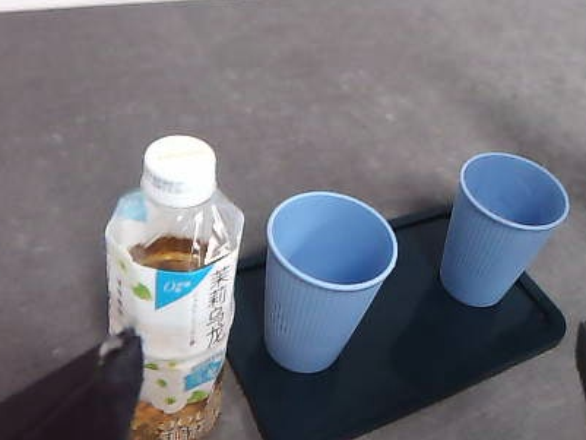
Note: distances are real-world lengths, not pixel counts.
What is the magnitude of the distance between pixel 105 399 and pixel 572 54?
3.048 ft

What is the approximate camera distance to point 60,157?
595 mm

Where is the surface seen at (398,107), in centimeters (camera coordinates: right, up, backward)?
(11.8, 12.7, -73.3)

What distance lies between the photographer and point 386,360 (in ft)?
1.591

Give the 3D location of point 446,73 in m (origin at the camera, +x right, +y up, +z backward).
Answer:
(0.190, 0.182, -0.804)

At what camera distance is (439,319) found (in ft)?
1.702

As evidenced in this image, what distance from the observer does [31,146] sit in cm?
59.9

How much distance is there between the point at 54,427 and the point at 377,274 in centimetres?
33.4

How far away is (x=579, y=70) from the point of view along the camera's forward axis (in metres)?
0.863

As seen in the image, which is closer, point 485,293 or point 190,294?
point 190,294

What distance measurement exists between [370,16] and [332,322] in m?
0.577

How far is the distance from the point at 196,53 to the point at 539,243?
444 millimetres

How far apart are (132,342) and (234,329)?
36.6 centimetres

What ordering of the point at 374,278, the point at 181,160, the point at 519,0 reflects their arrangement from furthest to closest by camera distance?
the point at 519,0
the point at 374,278
the point at 181,160

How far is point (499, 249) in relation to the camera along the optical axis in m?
0.477

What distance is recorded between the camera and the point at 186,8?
0.811 m

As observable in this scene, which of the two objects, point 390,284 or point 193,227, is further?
point 390,284

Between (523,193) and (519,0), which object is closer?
(523,193)

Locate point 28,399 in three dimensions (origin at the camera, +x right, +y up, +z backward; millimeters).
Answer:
(-37, -25, -100)

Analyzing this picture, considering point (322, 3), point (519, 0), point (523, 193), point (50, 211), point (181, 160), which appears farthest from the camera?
point (519, 0)

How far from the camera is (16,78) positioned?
662 millimetres

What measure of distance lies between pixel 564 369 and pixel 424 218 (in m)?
0.176

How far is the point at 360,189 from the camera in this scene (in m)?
0.626
